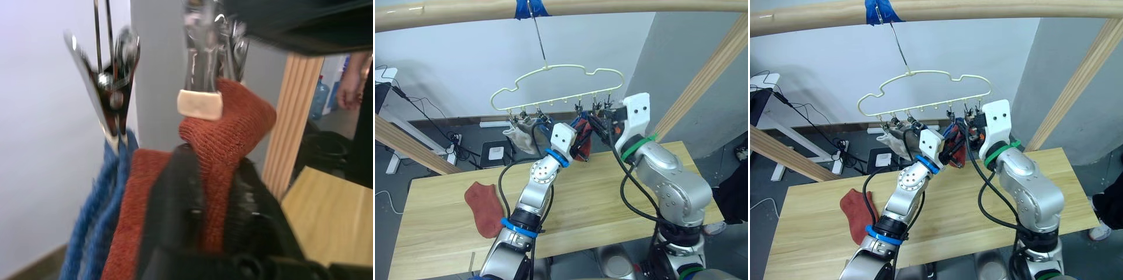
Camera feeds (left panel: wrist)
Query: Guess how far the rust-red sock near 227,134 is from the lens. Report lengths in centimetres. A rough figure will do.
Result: about 8 centimetres
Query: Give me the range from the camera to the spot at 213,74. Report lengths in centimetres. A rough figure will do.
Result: about 9 centimetres
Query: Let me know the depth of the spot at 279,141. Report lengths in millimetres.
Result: about 375 millimetres
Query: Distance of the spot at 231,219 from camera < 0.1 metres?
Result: yes
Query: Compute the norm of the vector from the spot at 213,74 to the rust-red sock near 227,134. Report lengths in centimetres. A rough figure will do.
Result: about 3 centimetres
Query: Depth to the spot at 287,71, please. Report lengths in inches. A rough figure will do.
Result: about 13 inches
